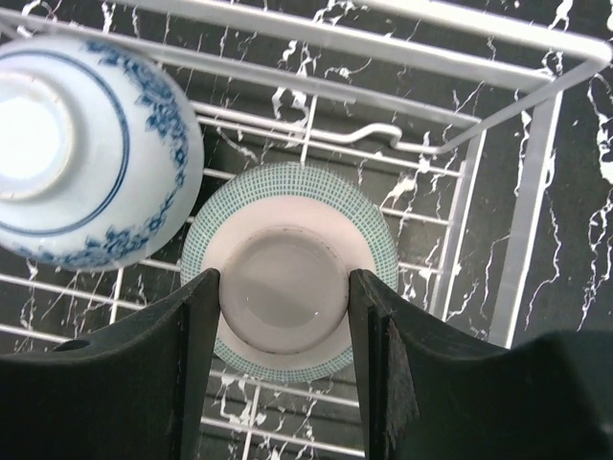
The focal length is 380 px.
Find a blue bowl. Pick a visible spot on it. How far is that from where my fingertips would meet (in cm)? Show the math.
Where the fingertips would meet: pixel (286, 276), depth ≈ 14.9 cm
Blue bowl: pixel (81, 163), depth ≈ 14.6 cm
Forward = object depth − fingertip depth = 14.6 − 14.9 = -0.3 cm
Right of the fingertips ≈ -8.0 cm
Down from the fingertips ≈ -4.4 cm
Straight-line distance = √(forward² + right² + down²) = √((-0.3)² + (-8.0)² + (-4.4)²) = 9.1 cm
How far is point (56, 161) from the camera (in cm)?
14.1
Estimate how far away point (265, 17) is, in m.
0.133
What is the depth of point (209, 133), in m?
0.242
